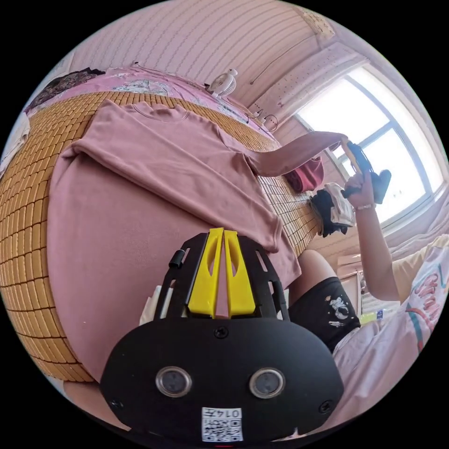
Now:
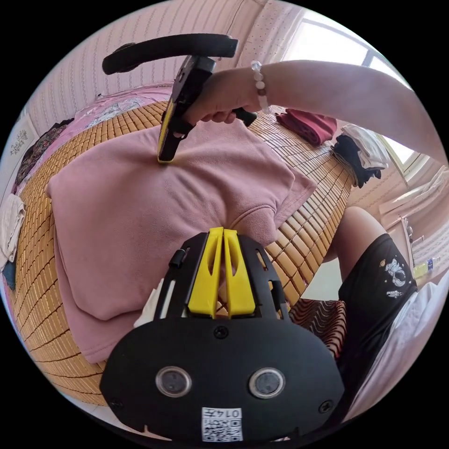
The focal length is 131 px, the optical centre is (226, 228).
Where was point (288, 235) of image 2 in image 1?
hidden
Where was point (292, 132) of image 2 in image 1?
[282, 175]
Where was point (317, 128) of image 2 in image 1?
[303, 177]
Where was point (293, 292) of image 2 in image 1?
hidden
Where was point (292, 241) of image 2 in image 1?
hidden
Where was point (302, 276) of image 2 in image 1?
hidden
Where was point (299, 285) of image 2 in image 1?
hidden
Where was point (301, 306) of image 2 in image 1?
hidden
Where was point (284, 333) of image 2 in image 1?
on the gripper
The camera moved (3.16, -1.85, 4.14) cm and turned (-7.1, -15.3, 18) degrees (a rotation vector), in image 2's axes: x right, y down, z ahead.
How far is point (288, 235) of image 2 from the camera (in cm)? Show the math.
Match in image 1: hidden, so can't triangulate
Depth by eye ≈ 20.1 cm
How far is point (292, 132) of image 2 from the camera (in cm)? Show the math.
Match in image 1: (282, 175)
Lens distortion: too large to triangulate
Depth by eye ≈ 45.3 cm
